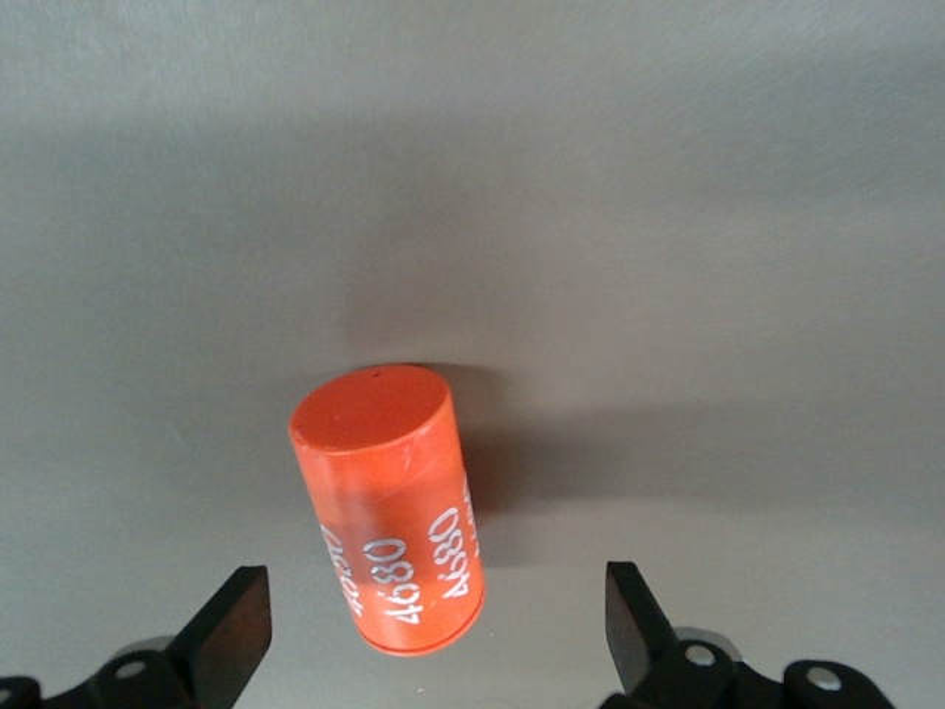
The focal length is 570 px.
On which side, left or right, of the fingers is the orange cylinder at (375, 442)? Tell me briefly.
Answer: From what I can see, left.
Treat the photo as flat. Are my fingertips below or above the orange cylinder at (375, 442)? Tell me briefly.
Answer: In the photo, the fingertips are below the orange cylinder at (375, 442).
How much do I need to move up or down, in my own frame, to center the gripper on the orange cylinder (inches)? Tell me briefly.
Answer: Should be 1.7 in up.
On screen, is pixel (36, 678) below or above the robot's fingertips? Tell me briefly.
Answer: Pixel (36, 678) appears below the robot's fingertips in the shot.
